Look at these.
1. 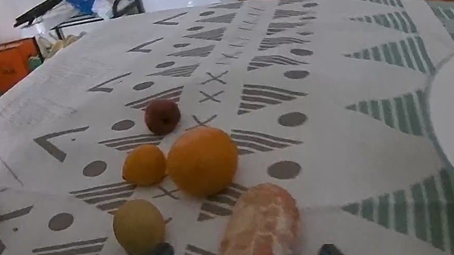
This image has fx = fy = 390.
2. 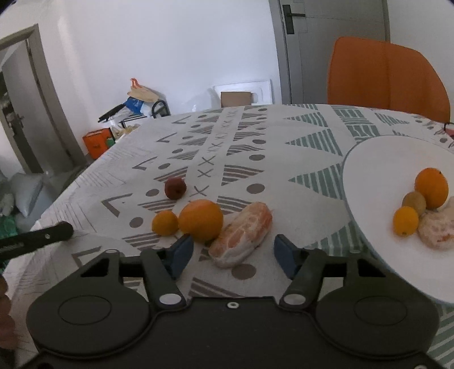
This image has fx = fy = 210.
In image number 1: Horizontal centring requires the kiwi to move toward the right.
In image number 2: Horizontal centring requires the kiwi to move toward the left.
